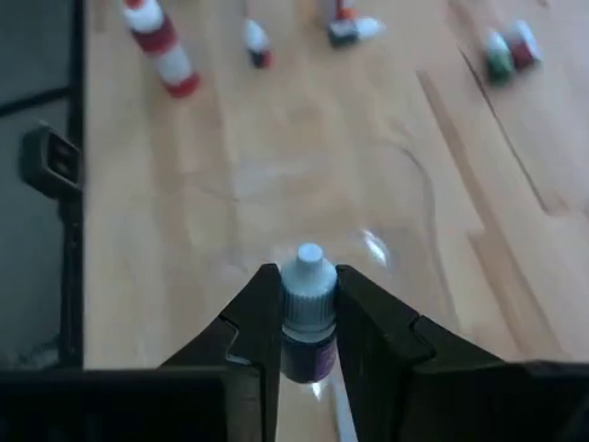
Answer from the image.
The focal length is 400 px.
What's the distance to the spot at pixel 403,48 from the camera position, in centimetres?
Around 37.0 cm.
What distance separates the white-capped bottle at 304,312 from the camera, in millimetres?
Close to 97 mm.
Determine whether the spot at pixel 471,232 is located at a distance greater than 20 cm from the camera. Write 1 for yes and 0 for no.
1
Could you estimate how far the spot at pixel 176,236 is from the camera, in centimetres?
That's 33.3 cm.
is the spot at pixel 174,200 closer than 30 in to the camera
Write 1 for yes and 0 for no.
1
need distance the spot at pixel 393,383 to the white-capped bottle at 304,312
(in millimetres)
That's roughly 32 mm.
